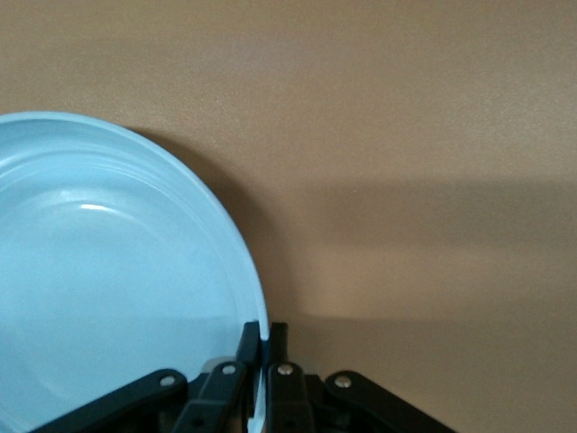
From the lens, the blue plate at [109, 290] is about 17 centimetres away.
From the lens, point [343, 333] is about 17 centimetres away.
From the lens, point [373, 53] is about 15 centimetres away.
